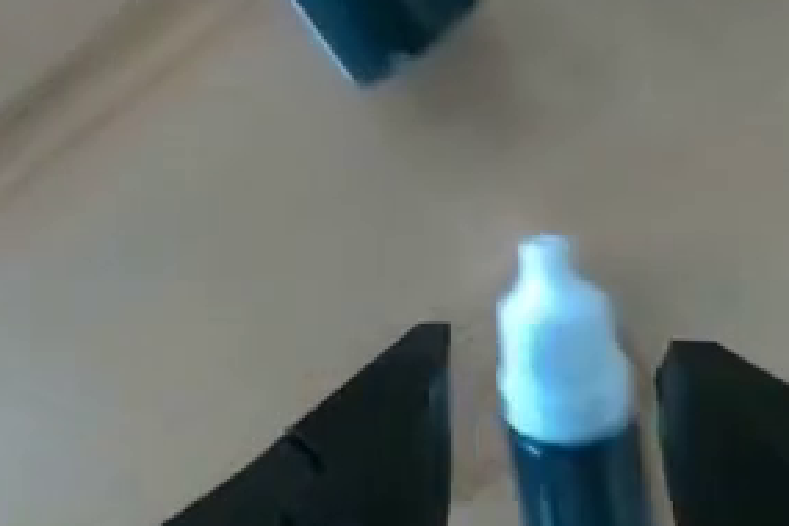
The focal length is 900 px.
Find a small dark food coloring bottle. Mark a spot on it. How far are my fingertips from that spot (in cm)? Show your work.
Where the fingertips would meet: pixel (563, 366), depth ≈ 11.0 cm
Small dark food coloring bottle: pixel (563, 364), depth ≈ 10.4 cm
Forward = object depth - fingertip depth = 10.4 - 11.0 = -0.6 cm
Right of the fingertips ≈ -0.1 cm
Down from the fingertips ≈ -0.1 cm
Total distance = sqrt(forward^2 + right^2 + down^2) = sqrt((-0.6)^2 + (-0.1)^2 + (-0.1)^2) = 0.6 cm
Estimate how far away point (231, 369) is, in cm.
10.6
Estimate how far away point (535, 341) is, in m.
0.10
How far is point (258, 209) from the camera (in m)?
0.10
